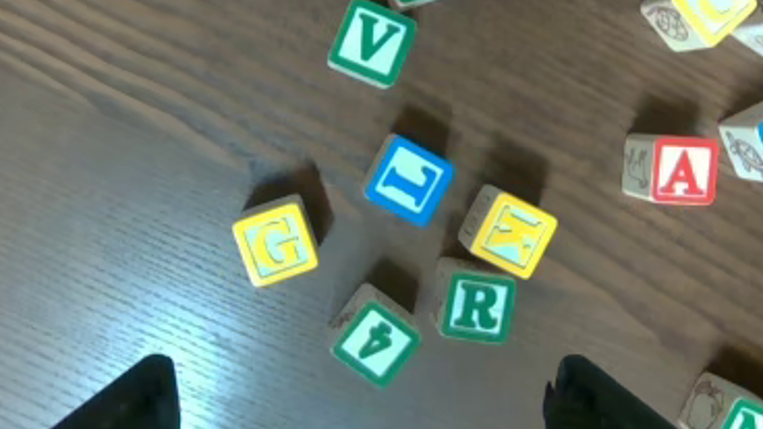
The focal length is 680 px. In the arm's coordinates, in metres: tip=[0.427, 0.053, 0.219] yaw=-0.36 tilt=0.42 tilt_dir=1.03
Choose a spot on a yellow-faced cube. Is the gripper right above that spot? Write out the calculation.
Yellow-faced cube: pixel (272, 229)
Where the gripper would land: (317, 204)
Error right in the picture: about -0.019 m
Error up in the picture: about -0.007 m
Picture right, in the arm's axes = (cos(yaw), sin(yaw)) = (cos(-0.36), sin(-0.36)) = (0.936, -0.352)
Picture up, in the arm's axes = (-sin(yaw), cos(yaw)) = (0.352, 0.936)
Move = error right * picture right + error up * picture up = -0.019 * (0.936, -0.352) + (-0.007) * (0.352, 0.936) = (-0.020, 0.000) m
Target = tip + move = (0.427, 0.053) + (-0.020, 0.000) = (0.407, 0.053) m
Distance to move = sqrt((-0.020)^2 + 0.000^2) = 0.02000 m
Lined up (within 0.02 m)? 0.02000 >= 0.02, so no
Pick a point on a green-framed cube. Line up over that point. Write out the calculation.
Green-framed cube: pixel (378, 32)
Where the gripper would land: (317, 204)
Error right in the picture: about 0.025 m
Error up in the picture: about 0.078 m
Picture right, in the arm's axes = (cos(yaw), sin(yaw)) = (cos(-0.36), sin(-0.36)) = (0.936, -0.352)
Picture up, in the arm's axes = (-sin(yaw), cos(yaw)) = (0.352, 0.936)
Move = error right * picture right + error up * picture up = 0.025 * (0.936, -0.352) + 0.078 * (0.352, 0.936) = (0.051, 0.064) m
Target = tip + move = (0.427, 0.053) + (0.051, 0.064) = (0.478, 0.117) m
Distance to move = sqrt(0.051^2 + 0.064^2) = 0.082 m
Lined up already (within 0.02 m)? 0.082 >= 0.02, so no
